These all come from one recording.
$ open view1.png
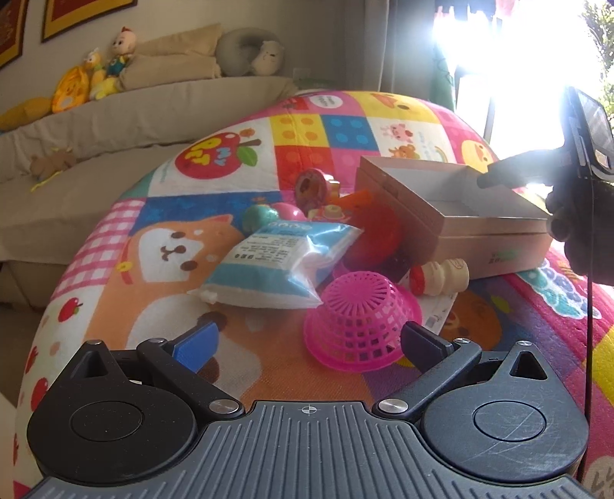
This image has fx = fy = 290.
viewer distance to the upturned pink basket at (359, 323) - 165 mm
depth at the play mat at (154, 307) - 203 mm
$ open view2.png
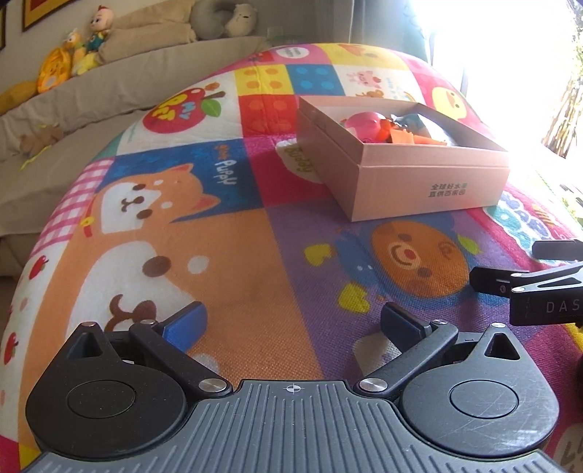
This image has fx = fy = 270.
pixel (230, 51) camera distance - 925 mm
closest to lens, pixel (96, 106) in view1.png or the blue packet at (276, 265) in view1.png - the blue packet at (276, 265) in view1.png
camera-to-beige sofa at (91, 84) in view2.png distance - 839 mm
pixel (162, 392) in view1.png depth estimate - 61 mm
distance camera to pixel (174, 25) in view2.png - 842 mm
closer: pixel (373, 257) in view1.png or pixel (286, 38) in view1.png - pixel (373, 257) in view1.png
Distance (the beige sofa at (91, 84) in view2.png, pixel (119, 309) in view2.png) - 1313 mm
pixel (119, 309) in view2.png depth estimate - 148 mm
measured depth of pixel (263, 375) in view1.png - 165 mm
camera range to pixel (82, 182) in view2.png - 281 mm
